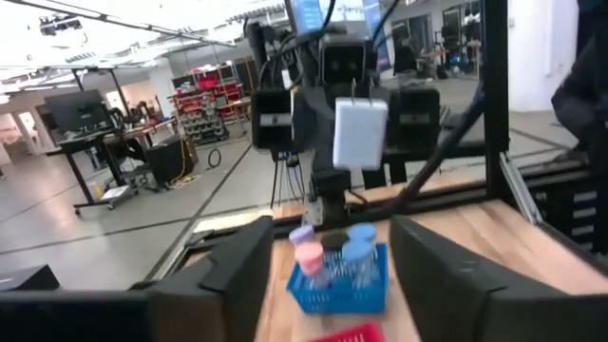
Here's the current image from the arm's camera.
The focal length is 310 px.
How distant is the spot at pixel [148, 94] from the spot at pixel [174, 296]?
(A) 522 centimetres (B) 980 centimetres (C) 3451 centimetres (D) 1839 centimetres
A

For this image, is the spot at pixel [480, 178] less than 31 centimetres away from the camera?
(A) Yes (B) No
B

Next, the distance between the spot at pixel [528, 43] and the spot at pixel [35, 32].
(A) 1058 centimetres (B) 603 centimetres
B

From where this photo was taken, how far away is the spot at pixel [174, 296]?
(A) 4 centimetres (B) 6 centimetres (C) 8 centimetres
A

